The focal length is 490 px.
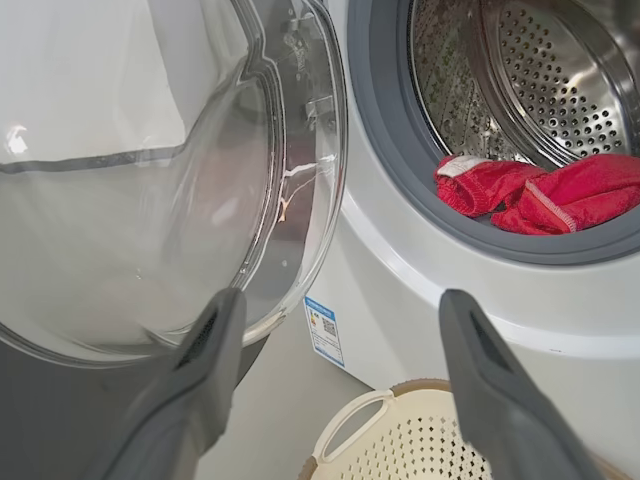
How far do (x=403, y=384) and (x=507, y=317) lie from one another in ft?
0.451

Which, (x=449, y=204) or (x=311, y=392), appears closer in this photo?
(x=449, y=204)

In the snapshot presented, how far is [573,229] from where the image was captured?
1.285 ft

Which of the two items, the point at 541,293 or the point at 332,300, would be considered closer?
the point at 541,293

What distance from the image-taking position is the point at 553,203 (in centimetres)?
44.0

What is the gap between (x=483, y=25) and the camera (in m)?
0.689

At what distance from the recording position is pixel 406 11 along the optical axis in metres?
0.478

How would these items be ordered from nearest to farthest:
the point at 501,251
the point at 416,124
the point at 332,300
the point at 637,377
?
the point at 637,377, the point at 501,251, the point at 416,124, the point at 332,300

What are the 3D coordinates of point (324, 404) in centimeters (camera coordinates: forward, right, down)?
(71.0, 0.7, 23.6)

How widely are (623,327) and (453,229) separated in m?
0.165

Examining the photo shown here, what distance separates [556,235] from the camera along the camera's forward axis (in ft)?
1.299

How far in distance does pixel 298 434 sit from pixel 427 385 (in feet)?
0.734

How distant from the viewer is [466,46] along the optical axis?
695mm

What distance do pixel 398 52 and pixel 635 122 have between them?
361 millimetres

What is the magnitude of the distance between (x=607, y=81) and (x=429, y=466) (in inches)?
21.30

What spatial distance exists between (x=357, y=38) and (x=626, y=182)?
0.273 meters

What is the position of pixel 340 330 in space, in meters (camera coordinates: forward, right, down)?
(0.689, 0.029, 0.127)

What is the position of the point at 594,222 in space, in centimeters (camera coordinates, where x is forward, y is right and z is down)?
(39.7, 22.6, -1.4)

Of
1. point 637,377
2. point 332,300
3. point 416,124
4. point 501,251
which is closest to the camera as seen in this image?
point 637,377

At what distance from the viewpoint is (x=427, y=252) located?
514 mm

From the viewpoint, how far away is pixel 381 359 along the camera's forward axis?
2.105ft

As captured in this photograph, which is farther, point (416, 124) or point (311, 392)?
point (311, 392)

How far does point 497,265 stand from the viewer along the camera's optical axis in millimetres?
457
